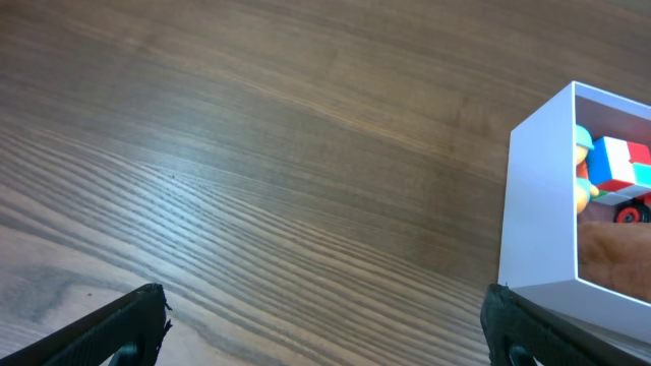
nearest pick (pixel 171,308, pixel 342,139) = pixel 171,308
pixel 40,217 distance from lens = 285mm
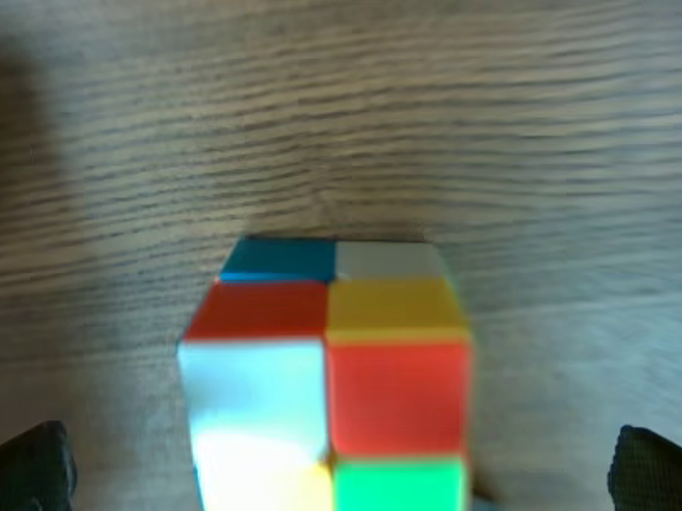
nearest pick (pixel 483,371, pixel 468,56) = pixel 468,56
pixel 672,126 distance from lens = 125mm
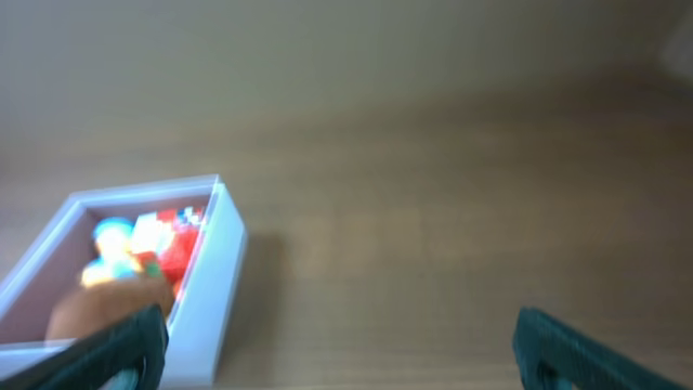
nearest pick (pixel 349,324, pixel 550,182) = pixel 349,324
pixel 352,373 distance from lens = 318mm
